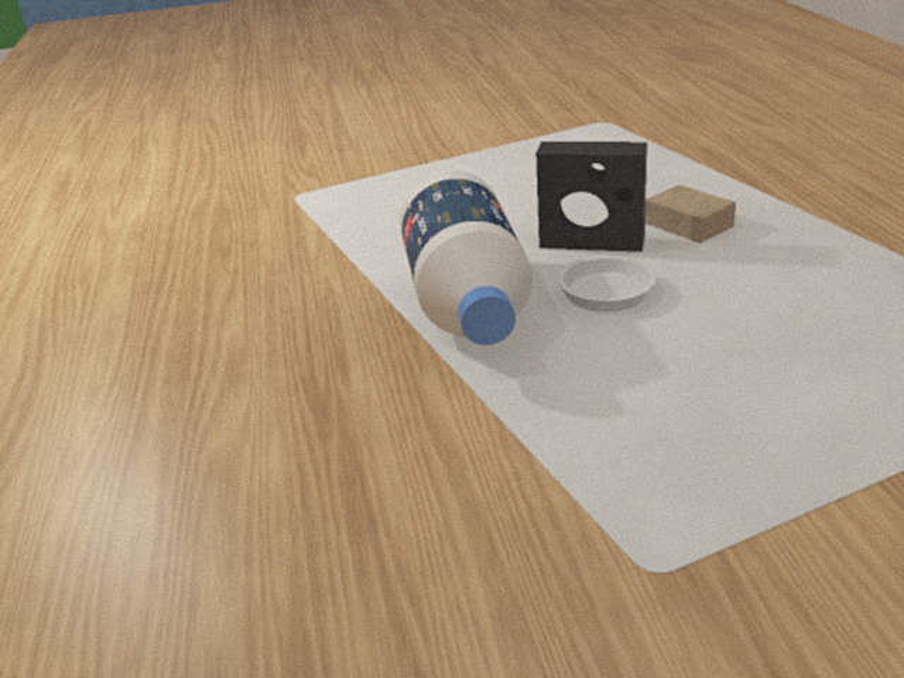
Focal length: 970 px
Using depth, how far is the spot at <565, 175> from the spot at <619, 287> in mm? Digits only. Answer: 87
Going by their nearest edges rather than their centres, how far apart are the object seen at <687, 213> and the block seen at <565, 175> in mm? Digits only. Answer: 17
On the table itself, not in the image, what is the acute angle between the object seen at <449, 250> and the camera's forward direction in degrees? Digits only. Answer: 6
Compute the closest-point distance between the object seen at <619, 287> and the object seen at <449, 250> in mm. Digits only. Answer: 27
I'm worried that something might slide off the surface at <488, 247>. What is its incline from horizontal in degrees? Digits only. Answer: 40
